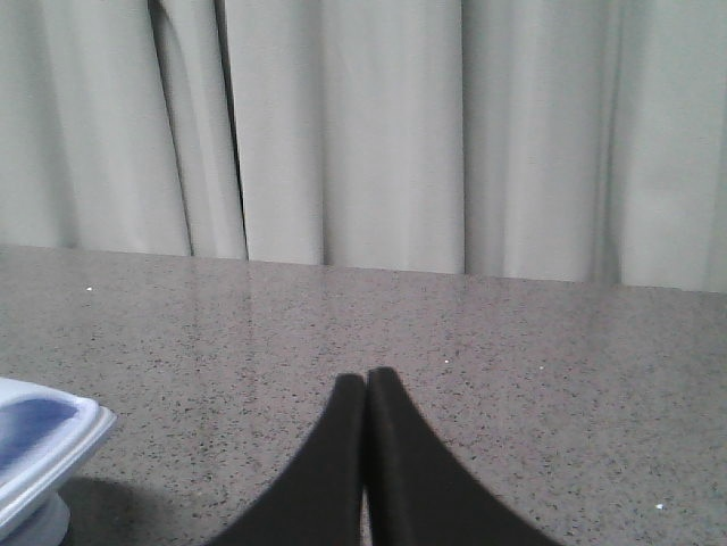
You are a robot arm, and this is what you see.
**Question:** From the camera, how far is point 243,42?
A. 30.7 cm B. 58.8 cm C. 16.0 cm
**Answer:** B.

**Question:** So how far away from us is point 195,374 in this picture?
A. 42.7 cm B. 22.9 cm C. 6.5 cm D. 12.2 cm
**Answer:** A.

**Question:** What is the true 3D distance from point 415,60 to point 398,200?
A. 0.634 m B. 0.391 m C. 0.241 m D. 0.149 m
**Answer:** D.

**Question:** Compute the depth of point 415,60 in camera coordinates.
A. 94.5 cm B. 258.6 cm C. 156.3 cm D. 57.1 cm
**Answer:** D.

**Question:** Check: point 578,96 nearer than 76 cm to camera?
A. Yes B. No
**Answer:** A.

